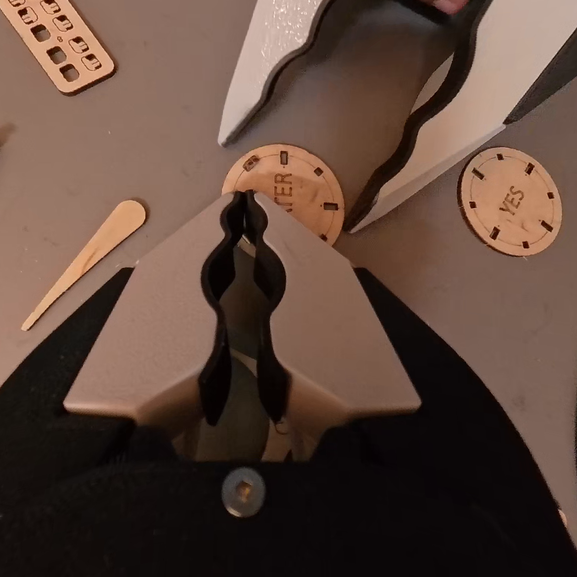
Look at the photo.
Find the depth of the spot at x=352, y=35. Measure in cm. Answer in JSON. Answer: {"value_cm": 16.7}
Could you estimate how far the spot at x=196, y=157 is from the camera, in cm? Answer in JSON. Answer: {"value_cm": 14.4}
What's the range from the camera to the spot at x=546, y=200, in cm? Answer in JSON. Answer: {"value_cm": 18.6}
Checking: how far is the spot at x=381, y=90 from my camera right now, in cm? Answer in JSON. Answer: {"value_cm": 17.0}
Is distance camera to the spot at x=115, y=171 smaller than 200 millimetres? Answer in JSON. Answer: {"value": true}
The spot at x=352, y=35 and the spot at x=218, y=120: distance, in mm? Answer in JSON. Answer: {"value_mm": 81}
